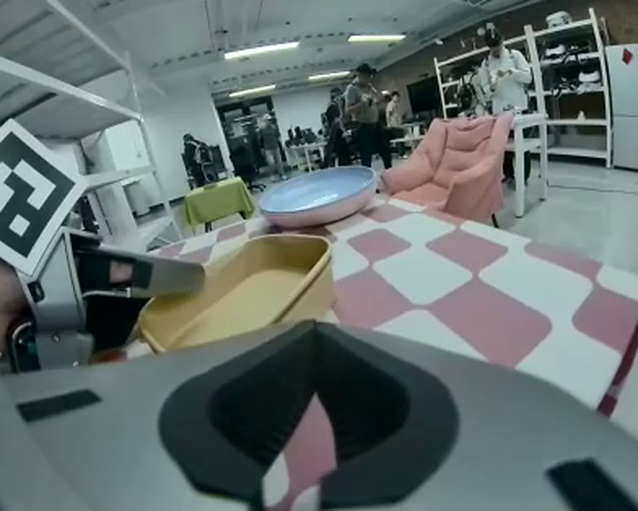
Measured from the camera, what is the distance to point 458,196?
1072mm

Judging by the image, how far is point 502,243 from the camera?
24.5cm

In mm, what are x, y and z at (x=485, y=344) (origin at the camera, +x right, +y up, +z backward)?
(117, -67, -156)

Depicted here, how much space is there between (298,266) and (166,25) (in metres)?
3.806

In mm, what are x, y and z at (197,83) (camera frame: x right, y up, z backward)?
(-2479, 3334, -3856)

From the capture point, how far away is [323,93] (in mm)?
4742

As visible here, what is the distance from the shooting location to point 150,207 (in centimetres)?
450.6

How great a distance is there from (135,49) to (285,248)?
4235 mm

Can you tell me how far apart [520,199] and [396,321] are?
86.69 inches

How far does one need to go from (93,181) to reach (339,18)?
4378 millimetres

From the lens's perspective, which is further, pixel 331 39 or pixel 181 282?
pixel 331 39

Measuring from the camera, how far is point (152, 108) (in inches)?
148.23

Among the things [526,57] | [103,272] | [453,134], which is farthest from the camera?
[526,57]

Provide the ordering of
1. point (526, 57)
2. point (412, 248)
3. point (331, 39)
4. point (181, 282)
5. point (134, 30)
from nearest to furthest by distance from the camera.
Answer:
point (181, 282)
point (412, 248)
point (134, 30)
point (526, 57)
point (331, 39)

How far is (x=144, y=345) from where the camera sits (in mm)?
235

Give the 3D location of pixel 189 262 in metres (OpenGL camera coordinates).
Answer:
(-0.110, -0.009, -0.199)

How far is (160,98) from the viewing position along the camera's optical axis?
3708 mm

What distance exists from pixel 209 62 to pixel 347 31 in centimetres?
268.2

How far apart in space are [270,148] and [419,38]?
13.027 feet

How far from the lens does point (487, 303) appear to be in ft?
0.609

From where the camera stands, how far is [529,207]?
180.9 centimetres

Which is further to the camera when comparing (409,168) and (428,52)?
(428,52)

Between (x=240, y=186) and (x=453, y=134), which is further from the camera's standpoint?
(x=240, y=186)
